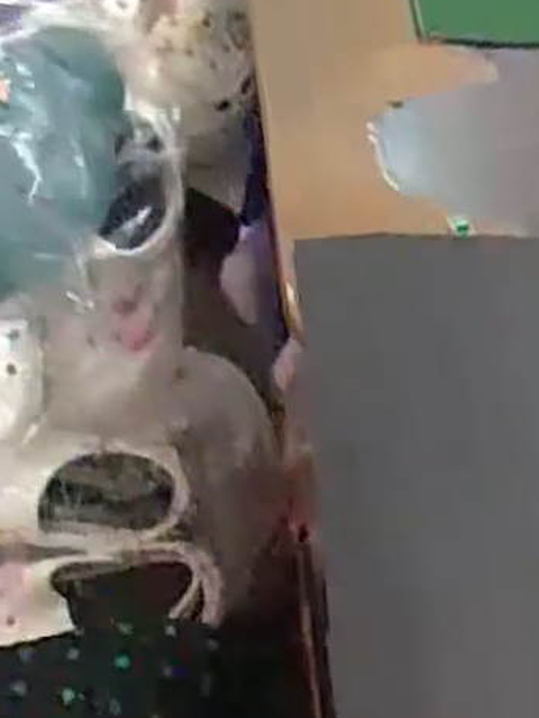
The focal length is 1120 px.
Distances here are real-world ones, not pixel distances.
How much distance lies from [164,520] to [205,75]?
0.372 meters

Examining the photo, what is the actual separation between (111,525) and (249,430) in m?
0.125

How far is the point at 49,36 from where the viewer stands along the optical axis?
28.92 inches

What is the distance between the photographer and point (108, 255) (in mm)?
784

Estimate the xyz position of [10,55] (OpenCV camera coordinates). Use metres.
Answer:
(-0.168, -0.196, 0.725)

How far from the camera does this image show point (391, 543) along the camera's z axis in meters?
0.830

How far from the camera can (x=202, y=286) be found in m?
1.011

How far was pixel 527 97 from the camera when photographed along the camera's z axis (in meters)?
0.844

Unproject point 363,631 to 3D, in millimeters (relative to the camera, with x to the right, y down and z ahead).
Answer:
(69, 200, 818)

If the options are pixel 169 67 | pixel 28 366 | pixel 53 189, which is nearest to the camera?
pixel 53 189

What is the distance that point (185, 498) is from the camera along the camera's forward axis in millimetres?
827

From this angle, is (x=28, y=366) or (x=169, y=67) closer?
(x=28, y=366)

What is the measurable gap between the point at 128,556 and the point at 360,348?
0.937 ft

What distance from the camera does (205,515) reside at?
0.823 m

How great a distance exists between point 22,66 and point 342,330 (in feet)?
1.225

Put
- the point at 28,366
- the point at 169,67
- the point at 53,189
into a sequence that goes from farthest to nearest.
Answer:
1. the point at 169,67
2. the point at 28,366
3. the point at 53,189

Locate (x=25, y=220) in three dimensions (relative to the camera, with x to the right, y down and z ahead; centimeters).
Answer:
(-14.5, -8.2, 66.0)

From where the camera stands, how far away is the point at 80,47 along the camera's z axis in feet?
2.446

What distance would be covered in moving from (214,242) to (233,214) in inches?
1.30

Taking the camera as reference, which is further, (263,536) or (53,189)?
(263,536)

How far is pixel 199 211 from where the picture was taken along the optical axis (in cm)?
100.3

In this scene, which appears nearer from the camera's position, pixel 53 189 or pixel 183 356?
pixel 53 189

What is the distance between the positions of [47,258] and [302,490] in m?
0.272
